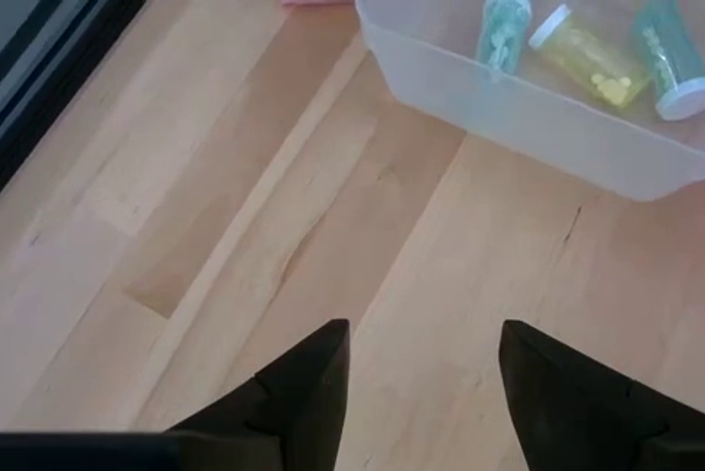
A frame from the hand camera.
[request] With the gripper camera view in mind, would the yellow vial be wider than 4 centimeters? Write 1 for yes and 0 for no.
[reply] 0
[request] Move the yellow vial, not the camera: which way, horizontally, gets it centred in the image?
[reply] left
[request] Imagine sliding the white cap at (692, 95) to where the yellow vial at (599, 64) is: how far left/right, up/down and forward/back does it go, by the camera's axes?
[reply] left 3.4 centimeters, up 2.8 centimeters, forward 3.0 centimeters
